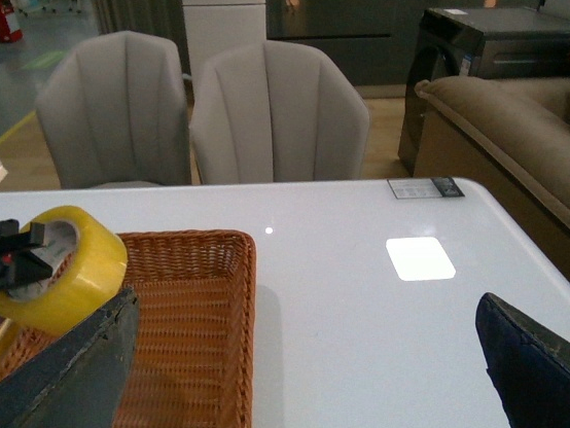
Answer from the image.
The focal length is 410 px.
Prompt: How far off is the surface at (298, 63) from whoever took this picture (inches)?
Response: 39.1 inches.

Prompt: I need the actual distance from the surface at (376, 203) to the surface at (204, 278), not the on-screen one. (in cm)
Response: 37.7 centimeters.

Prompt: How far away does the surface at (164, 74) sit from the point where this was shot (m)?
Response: 1.084 meters.

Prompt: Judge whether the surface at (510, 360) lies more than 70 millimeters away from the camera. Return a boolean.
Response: True

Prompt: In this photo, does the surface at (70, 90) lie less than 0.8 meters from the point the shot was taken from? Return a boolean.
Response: False

